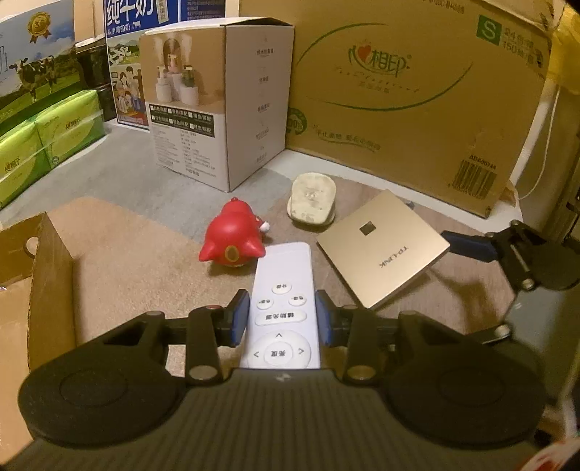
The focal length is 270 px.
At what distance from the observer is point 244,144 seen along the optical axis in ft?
0.923

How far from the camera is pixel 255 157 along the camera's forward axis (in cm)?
31.5

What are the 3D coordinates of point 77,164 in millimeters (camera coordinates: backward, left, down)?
(-331, 327, -104)

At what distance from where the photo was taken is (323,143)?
1.153 ft

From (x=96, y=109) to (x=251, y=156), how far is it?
1.056 ft

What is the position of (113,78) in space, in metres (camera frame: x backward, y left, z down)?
(-0.370, 0.313, -0.281)

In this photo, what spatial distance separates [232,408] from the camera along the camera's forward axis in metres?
0.048

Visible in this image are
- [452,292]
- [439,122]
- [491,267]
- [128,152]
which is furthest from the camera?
[128,152]

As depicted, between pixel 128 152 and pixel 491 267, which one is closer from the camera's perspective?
pixel 491 267

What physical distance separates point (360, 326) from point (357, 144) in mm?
291

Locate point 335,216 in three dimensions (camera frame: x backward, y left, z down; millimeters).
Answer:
(-280, -54, -14)

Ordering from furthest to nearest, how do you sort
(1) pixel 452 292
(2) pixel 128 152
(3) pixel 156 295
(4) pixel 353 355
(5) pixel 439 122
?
(2) pixel 128 152
(5) pixel 439 122
(1) pixel 452 292
(3) pixel 156 295
(4) pixel 353 355

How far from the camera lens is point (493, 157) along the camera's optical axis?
248mm

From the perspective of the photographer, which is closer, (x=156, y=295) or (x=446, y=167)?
(x=156, y=295)

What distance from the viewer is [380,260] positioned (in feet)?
0.669

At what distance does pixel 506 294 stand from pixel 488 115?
0.658ft

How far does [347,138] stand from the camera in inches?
13.04

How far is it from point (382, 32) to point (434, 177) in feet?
0.625

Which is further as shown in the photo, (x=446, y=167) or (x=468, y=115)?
(x=446, y=167)

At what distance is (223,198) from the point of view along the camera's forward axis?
0.953 feet

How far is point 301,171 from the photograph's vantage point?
33.8 centimetres

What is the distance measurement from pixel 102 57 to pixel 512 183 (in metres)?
0.848

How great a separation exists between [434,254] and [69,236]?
351mm
